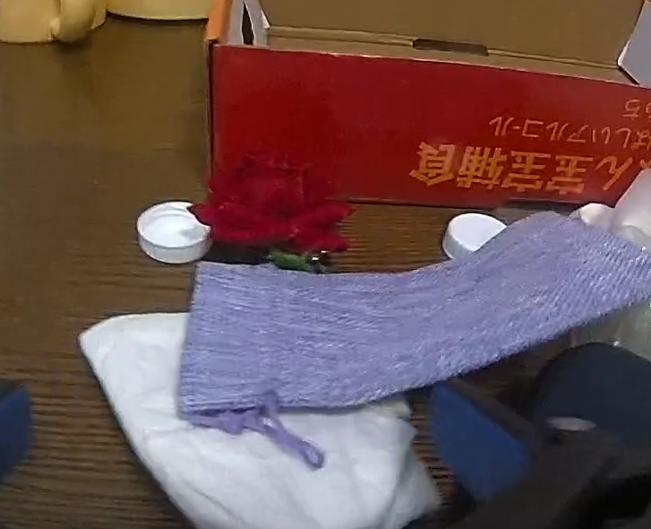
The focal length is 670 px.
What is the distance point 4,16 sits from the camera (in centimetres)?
42.5

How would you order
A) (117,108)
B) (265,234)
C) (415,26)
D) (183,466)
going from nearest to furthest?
(183,466) < (265,234) < (117,108) < (415,26)

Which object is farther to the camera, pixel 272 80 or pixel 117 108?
pixel 117 108

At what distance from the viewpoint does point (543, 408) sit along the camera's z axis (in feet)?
0.553

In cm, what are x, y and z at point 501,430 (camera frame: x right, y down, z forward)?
(3.3, 3.1, 11.8)

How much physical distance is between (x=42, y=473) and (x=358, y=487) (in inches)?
3.58

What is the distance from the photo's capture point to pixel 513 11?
0.469m

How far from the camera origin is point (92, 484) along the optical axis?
17.4 centimetres

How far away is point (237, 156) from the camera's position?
278mm

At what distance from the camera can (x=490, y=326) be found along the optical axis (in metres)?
0.176

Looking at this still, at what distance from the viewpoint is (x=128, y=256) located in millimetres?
255

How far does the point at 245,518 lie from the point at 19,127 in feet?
0.905

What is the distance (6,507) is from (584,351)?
0.167m

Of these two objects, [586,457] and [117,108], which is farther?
[117,108]

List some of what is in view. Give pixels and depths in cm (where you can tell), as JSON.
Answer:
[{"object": "open red cardboard box", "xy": [490, 135], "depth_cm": 27.8}, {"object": "purple drawstring pouch", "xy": [400, 319]}]

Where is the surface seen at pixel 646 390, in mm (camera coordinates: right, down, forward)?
(90, 35, 169)

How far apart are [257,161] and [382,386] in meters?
0.117

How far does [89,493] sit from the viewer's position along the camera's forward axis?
171mm
